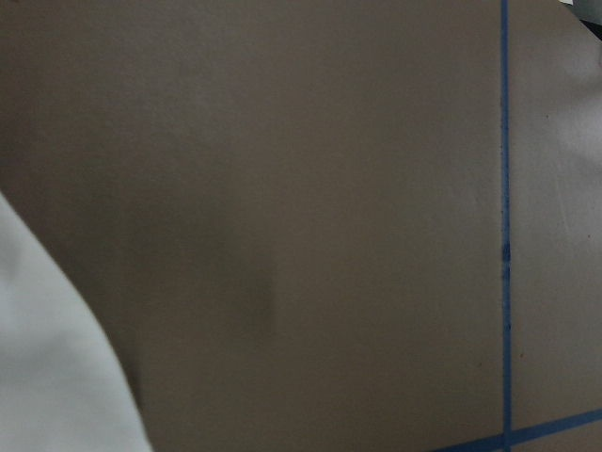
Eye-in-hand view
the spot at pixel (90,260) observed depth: 0.159 meters
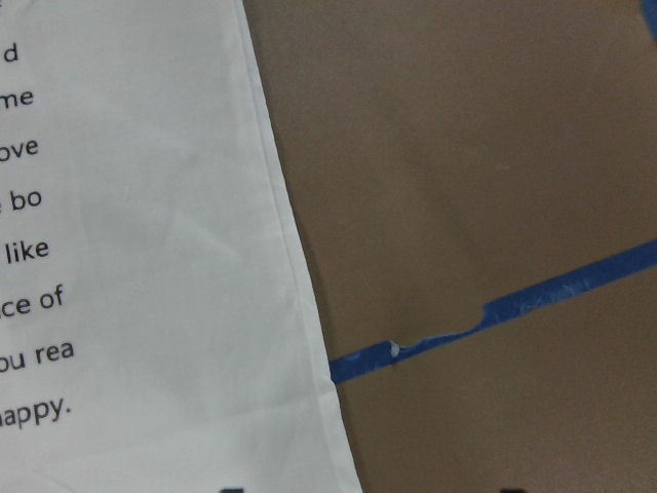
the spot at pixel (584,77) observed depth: 0.206 meters
